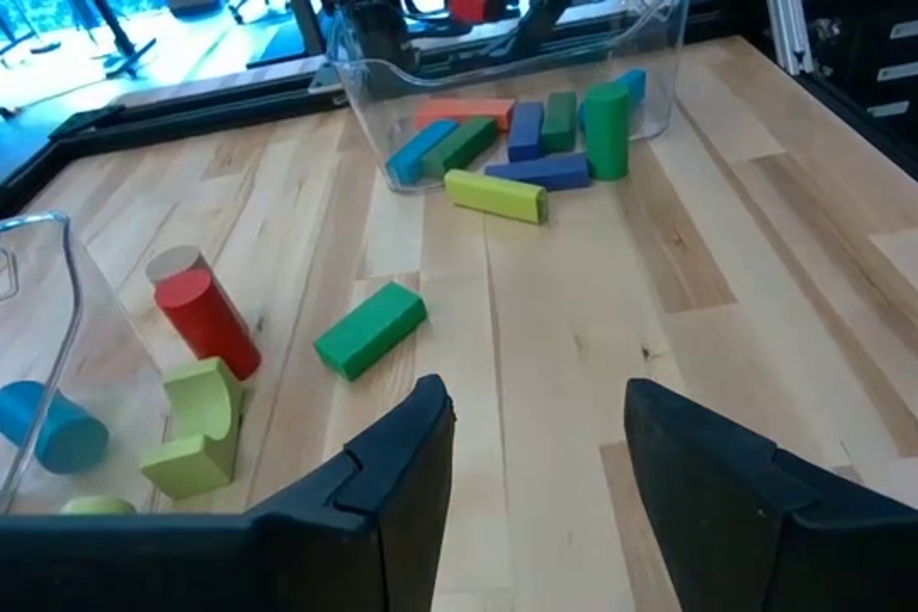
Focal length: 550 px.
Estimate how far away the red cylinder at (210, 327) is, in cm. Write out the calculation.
Real span ≈ 6.7 cm
Opposite edges: (175, 276), (246, 378)
Span in the image = √((246 − 175)² + (378 − 276)²) = 124 px
Distance from the camera = focal length × real span / span in the image = 550 × 6.7 / 124 = 29.7 cm
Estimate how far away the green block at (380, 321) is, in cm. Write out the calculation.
Real span ≈ 6.2 cm
Opposite edges: (329, 365), (413, 294)
Span in the image = √((413 − 329)² + (365 − 294)²) = 110 px
Distance from the camera = focal length × real span / span in the image = 550 × 6.2 / 110 = 31.0 cm
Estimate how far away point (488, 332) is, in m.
0.308
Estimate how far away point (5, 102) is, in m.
3.398
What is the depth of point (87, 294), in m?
0.249
